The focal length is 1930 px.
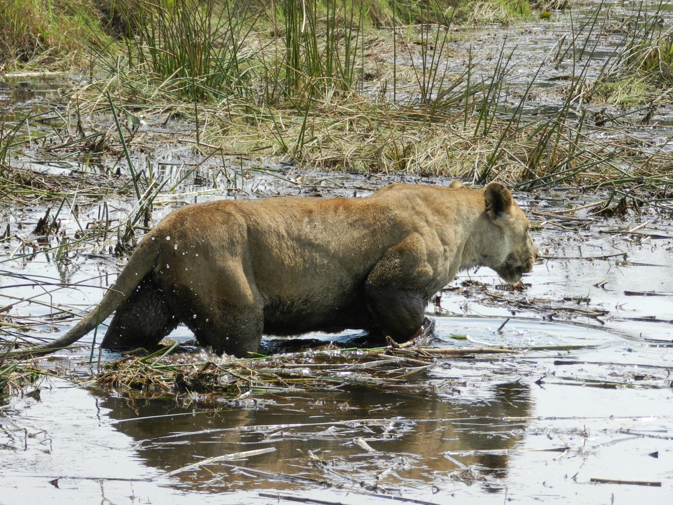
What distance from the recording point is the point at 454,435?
964cm

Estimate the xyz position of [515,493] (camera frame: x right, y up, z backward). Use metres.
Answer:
(0.76, -1.03, -8.24)

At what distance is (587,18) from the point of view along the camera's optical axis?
49.2m

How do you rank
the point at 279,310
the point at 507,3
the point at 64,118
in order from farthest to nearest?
the point at 507,3 → the point at 64,118 → the point at 279,310

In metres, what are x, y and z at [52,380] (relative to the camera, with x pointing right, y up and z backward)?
(-1.56, -0.70, -10.62)

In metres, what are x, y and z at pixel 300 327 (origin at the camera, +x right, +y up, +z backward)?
(-0.24, -0.50, -12.74)

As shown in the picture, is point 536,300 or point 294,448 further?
point 536,300

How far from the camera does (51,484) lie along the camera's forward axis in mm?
7836

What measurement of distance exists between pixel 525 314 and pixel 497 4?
124 feet

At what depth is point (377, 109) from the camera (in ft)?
78.6

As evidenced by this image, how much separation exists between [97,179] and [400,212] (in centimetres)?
790

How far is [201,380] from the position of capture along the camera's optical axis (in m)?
10.5

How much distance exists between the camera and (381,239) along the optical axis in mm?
13078

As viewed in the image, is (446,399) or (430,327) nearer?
(446,399)

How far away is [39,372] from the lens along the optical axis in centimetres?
1052

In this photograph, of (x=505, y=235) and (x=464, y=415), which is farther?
(x=505, y=235)

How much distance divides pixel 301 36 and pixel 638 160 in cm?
451

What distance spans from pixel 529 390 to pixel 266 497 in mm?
3837

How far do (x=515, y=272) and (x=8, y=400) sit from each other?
6.10 meters

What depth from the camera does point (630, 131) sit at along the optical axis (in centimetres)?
2700

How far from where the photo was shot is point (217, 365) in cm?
1068

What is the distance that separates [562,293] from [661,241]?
3.50 m

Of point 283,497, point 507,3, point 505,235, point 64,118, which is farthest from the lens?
point 507,3
